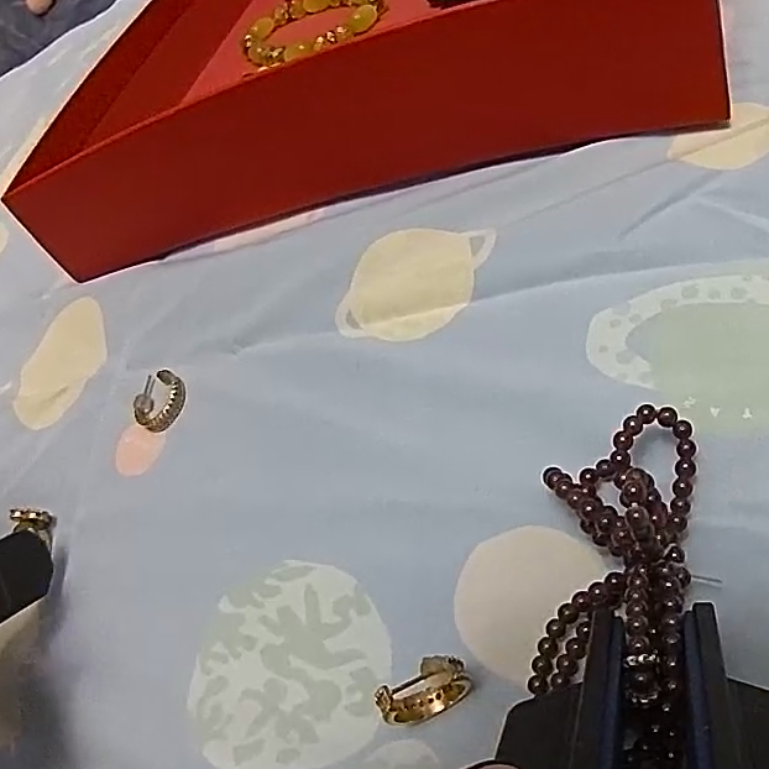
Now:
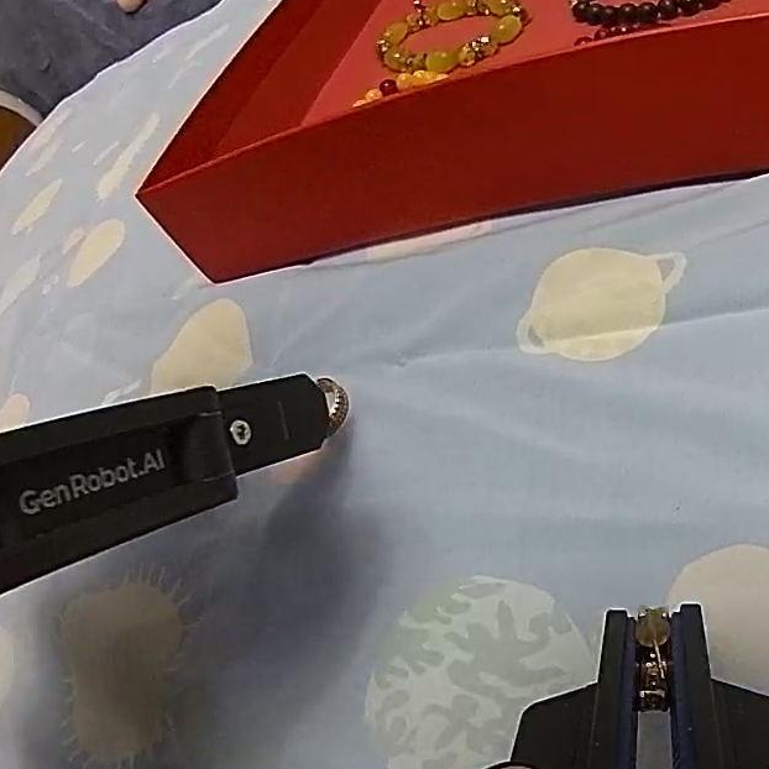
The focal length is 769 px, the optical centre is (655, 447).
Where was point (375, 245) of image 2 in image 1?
[224, 236]
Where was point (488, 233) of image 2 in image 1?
[323, 218]
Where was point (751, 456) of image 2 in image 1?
[547, 431]
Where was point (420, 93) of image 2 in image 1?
[259, 81]
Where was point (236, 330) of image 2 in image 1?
[94, 328]
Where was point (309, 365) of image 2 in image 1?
[153, 359]
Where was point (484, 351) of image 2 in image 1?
[305, 338]
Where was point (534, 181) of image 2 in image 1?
[361, 166]
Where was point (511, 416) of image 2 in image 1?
[325, 400]
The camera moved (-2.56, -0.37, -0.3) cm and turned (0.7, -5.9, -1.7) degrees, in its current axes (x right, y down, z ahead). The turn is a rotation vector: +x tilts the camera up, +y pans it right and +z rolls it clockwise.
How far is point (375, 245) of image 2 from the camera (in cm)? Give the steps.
In image 1: (224, 236)
Lens distortion: too large to triangulate
Depth by eye ≈ 22.6 cm
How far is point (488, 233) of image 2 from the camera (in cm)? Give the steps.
In image 1: (323, 218)
Lens distortion: too large to triangulate
Depth by eye ≈ 21.1 cm
